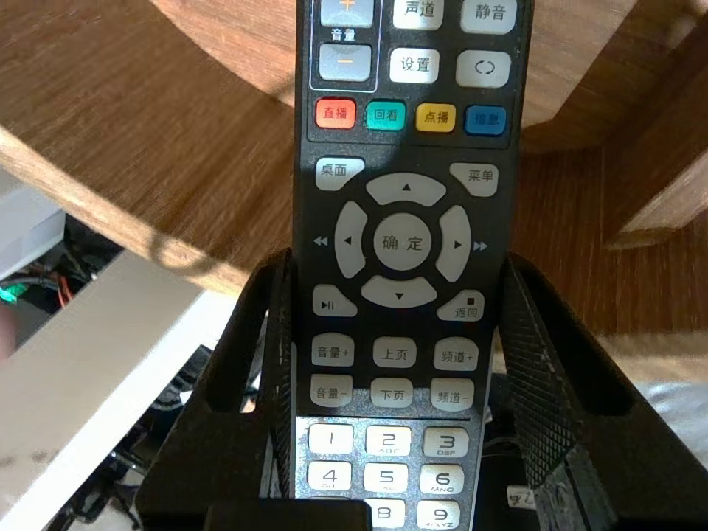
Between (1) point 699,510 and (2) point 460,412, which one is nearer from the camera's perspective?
(1) point 699,510

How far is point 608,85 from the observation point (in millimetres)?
180

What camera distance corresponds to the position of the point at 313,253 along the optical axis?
0.104 metres

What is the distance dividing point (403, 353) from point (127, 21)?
0.659 feet

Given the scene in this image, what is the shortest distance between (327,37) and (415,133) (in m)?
0.026

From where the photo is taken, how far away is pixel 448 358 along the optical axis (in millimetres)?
108

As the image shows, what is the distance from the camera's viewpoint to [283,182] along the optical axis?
21.1 cm

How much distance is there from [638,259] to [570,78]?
3.07 inches

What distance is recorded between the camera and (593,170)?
0.615 ft

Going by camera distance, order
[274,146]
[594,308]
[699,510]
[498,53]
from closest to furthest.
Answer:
[699,510] < [498,53] < [594,308] < [274,146]

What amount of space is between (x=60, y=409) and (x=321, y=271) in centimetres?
14.8

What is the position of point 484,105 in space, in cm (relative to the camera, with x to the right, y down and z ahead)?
(2.6, -3.3, 9.7)

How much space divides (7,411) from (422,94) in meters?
0.190

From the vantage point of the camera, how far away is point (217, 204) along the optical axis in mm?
193

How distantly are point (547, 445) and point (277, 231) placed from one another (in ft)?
0.453

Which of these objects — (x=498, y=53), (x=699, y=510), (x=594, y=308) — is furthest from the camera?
(x=594, y=308)

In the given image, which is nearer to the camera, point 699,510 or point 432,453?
point 699,510

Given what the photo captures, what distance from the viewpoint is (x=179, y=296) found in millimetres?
247

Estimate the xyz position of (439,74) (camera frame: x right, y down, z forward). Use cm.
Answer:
(1.7, -3.9, 9.7)

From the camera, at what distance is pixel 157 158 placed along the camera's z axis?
19.3 cm

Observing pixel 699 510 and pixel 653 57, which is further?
pixel 653 57

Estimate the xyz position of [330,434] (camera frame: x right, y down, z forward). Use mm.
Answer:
(-6, 40, 112)

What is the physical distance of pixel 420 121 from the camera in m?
0.098
